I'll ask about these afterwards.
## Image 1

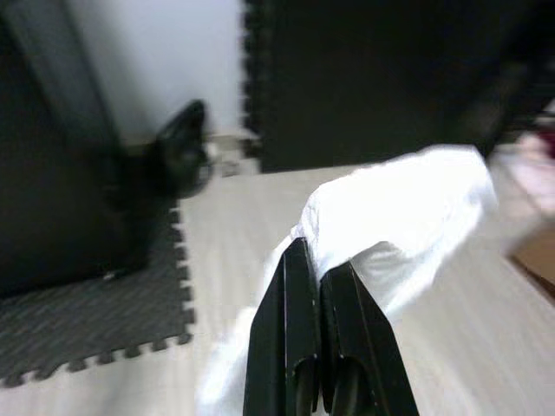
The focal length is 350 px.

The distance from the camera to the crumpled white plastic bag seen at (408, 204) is 112mm.
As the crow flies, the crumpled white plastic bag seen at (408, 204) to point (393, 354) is 56mm.
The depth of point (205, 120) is 976mm.
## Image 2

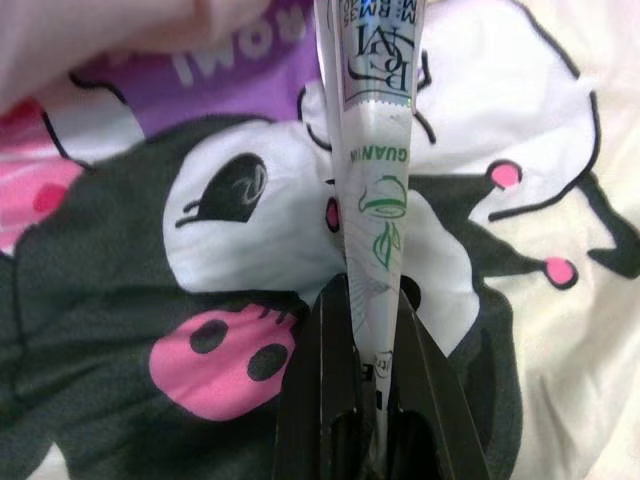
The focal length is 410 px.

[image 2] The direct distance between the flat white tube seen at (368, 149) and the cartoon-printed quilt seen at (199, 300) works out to 60mm.
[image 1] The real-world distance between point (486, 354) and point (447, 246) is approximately 873mm.
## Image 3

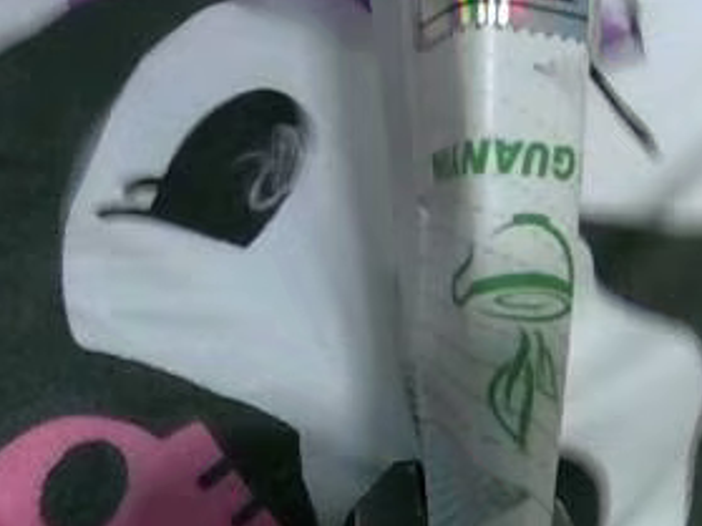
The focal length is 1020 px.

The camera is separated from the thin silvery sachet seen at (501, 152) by 69mm.
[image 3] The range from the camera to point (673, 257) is 137mm.
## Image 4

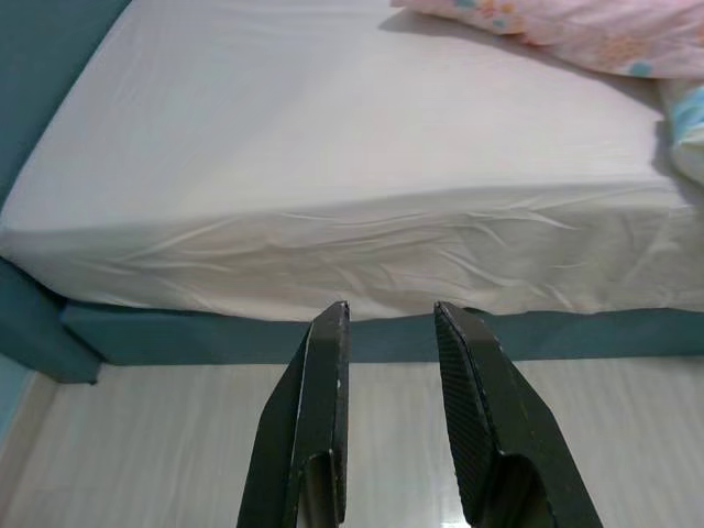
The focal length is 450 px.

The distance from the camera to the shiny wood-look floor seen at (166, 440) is 810mm.
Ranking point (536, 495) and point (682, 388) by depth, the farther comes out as point (682, 388).
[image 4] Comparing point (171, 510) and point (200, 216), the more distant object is point (171, 510).
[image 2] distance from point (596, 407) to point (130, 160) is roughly 130mm
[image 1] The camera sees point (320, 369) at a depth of 68mm.
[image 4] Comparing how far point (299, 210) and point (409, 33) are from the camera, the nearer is point (299, 210).
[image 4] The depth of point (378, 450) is 795mm.
